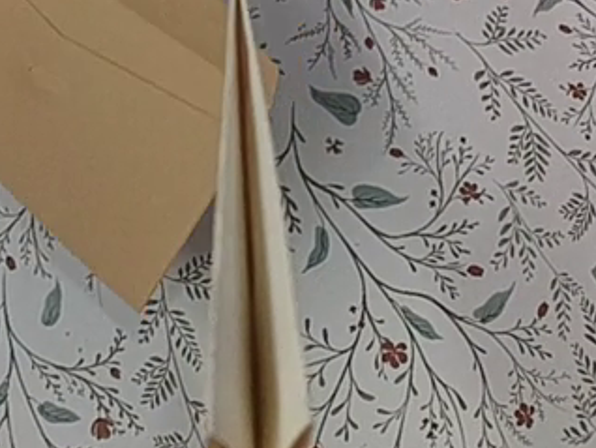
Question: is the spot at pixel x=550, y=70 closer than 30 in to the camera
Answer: Yes

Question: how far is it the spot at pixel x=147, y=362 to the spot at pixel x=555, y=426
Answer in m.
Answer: 0.242

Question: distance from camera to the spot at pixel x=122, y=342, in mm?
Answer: 339

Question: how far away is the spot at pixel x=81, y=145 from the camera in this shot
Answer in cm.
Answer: 27.3

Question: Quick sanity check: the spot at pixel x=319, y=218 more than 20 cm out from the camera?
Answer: Yes

